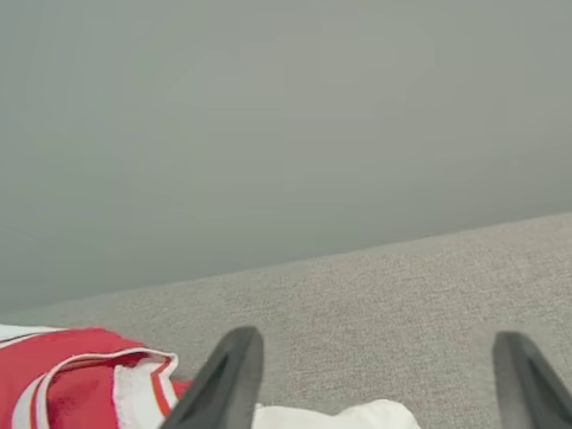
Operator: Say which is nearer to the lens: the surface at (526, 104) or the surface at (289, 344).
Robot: the surface at (289, 344)
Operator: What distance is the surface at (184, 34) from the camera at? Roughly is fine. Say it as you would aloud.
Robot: fifty-seven centimetres
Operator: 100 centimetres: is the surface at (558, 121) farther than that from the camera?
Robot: no
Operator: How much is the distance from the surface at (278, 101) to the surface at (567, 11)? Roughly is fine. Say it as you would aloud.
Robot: twenty-seven centimetres
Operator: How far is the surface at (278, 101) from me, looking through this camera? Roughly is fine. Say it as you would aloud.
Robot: fifty-eight centimetres
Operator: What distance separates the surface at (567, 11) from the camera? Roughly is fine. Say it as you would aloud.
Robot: fifty-one centimetres
